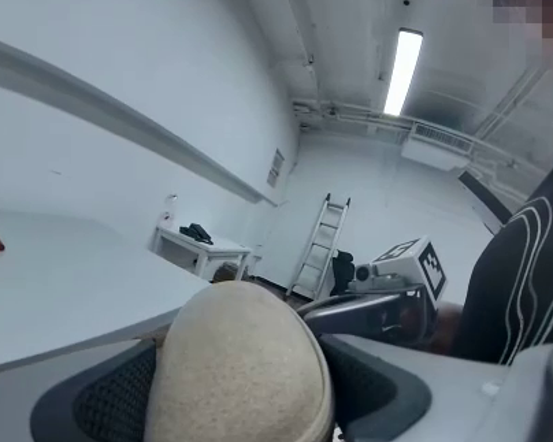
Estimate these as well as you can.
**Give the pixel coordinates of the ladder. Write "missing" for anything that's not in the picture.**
column 326, row 245

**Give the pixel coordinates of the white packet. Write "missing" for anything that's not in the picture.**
missing

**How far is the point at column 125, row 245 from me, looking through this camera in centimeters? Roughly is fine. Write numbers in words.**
seventy-eight centimetres

